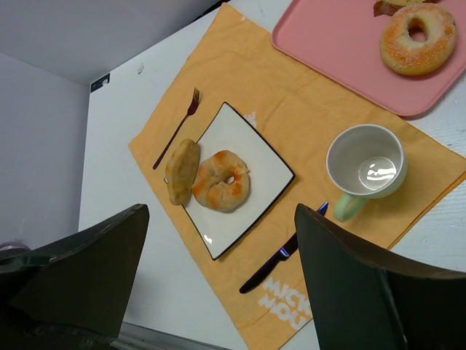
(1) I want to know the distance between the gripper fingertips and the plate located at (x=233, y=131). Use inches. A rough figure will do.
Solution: 16 in
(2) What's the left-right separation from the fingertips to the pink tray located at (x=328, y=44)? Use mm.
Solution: 160 mm to the right
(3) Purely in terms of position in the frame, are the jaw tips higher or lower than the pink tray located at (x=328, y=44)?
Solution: lower
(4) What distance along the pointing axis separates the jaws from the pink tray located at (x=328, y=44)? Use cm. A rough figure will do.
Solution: 39 cm
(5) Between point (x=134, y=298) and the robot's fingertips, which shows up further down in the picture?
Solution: point (x=134, y=298)
